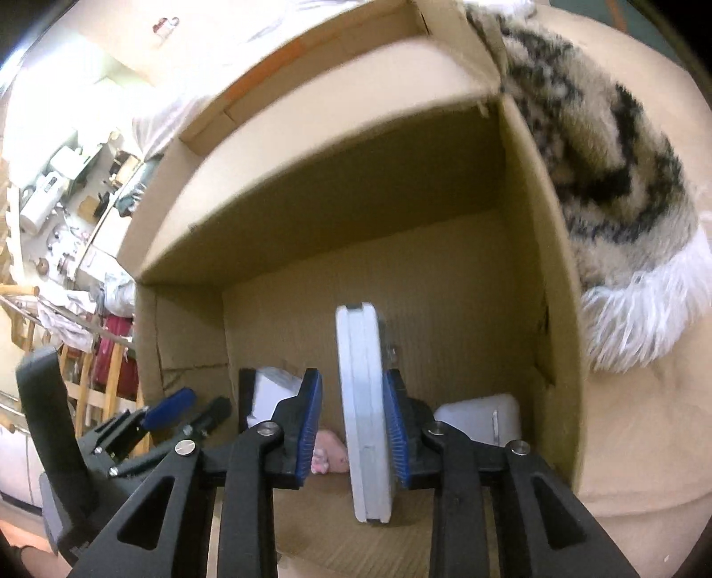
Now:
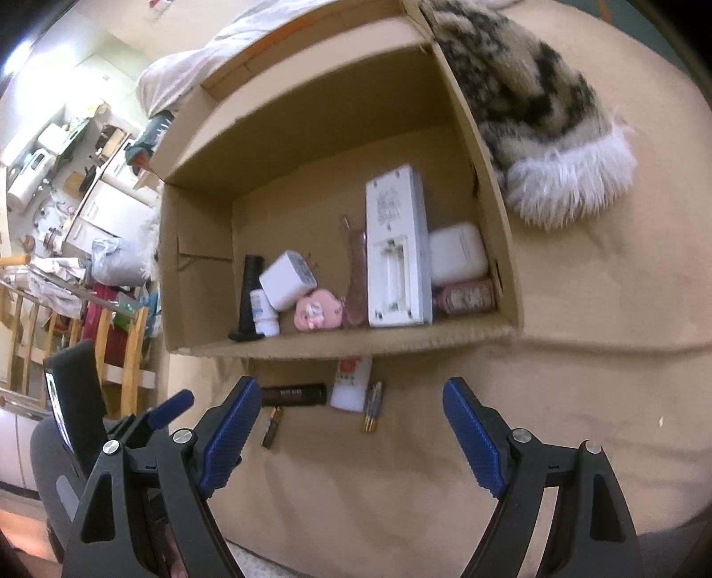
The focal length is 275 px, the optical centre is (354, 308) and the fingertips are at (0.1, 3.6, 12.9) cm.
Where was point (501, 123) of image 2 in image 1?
[565, 206]
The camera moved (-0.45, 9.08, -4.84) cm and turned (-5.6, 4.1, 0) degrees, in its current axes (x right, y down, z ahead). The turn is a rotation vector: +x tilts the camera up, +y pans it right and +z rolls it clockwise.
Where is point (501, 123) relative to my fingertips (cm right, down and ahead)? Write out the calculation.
In image 1: (565, 206)
Lens distortion: too large to triangulate
Estimated depth: about 18.7 cm
Right of the camera: about 13.9 cm
Down from the camera: about -17.5 cm
From the fingertips = (right, down, depth) - fingertips = (13.9, -17.5, 18.7) - (0.1, 3.6, 12.9) = (13.8, -21.1, 5.8) cm
Would the fingertips close on that exact spot? no
